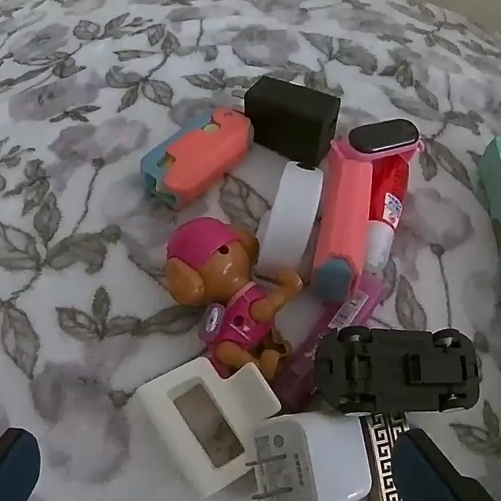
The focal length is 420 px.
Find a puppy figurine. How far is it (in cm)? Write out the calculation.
Position in the image: (208, 255)
Edge pixels: (194, 219), (280, 360)
Apparent size = √((280 − 194)² + (360 − 219)²) = 165 px
Actual size ≈ 7.2 cm
Distance from the camera = focal length × actual size ÷ apparent size = 420 × 7.2 ÷ 165 = 18.3 cm
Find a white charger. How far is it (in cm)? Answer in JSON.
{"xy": [310, 461], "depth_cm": 14.1}
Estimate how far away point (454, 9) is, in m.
0.337
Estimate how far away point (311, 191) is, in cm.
17.5
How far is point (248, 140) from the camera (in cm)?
22.8
